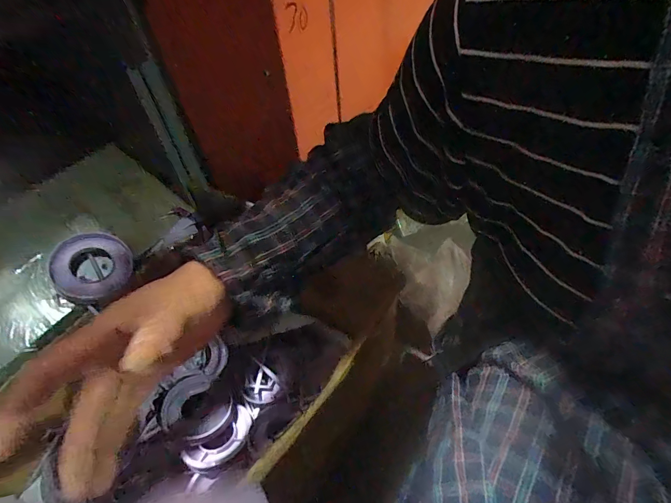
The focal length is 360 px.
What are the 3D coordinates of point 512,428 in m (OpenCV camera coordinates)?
(0.122, 0.122, 0.249)

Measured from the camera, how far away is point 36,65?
1.514 feet

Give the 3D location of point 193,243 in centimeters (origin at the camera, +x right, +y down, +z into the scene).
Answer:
(-28.9, -1.6, 73.2)

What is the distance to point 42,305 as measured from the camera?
601 millimetres

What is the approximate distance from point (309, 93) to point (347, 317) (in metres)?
0.437

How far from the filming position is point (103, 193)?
0.699 metres

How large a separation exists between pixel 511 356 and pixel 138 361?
10.53 inches

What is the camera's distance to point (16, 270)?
60.2 cm

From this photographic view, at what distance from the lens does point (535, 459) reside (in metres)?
0.227

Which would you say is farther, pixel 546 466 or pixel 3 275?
pixel 3 275

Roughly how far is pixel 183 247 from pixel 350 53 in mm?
642

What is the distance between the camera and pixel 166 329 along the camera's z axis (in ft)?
0.638

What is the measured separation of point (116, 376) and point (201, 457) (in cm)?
48.4

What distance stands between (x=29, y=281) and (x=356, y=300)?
0.582m

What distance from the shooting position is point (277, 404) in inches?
27.19

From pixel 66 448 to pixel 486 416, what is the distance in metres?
0.269

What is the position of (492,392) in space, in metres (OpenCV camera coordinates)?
(0.121, 0.109, 0.277)

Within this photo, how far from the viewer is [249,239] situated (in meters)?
0.293

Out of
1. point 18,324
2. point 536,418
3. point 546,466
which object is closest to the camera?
point 546,466

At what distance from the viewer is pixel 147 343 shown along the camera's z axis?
0.183m

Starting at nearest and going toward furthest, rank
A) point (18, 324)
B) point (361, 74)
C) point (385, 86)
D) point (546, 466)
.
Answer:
point (546, 466) < point (18, 324) < point (361, 74) < point (385, 86)

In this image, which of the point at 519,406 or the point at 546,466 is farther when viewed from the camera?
the point at 519,406

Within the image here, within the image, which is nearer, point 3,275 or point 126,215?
point 3,275
